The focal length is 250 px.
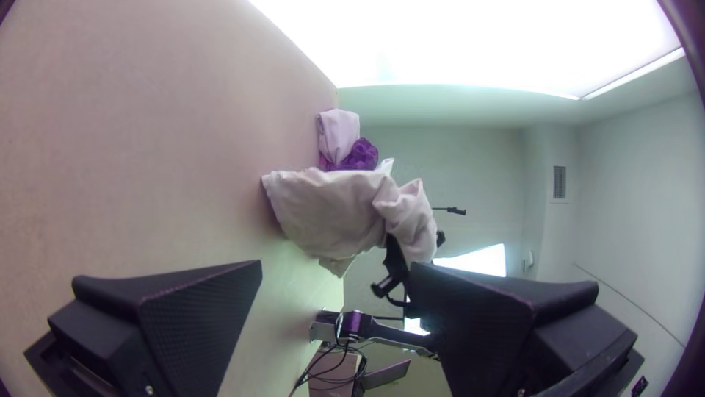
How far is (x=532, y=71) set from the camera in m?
0.688

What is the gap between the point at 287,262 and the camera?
470mm

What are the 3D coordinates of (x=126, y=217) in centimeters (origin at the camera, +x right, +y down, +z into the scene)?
(-18.0, 1.2, 16.5)

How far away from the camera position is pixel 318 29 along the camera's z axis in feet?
1.971

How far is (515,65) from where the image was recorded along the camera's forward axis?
0.675 metres

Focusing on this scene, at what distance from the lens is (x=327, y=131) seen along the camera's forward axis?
24.06 inches

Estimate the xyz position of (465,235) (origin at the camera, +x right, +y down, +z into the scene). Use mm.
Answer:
(1089, 267, 1906)

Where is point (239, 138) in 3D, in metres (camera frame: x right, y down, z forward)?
(-0.131, -0.089, 0.323)

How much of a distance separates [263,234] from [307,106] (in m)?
0.320

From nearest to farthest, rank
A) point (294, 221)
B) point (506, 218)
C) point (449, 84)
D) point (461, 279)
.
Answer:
1. point (461, 279)
2. point (294, 221)
3. point (449, 84)
4. point (506, 218)

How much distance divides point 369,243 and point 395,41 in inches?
25.46

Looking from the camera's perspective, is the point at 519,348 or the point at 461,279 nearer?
the point at 519,348

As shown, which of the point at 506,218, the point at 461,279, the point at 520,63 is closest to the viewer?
the point at 461,279

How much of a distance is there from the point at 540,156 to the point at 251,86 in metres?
2.063

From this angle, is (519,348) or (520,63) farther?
(520,63)

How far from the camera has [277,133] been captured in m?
0.425

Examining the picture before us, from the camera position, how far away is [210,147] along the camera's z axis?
270mm

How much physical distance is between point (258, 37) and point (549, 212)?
6.684ft

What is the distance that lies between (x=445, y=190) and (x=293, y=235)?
1.802m

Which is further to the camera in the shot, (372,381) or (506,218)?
(506,218)

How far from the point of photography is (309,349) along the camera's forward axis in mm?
561

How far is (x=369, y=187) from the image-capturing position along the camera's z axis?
36.9cm

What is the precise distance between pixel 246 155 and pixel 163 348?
1.077ft
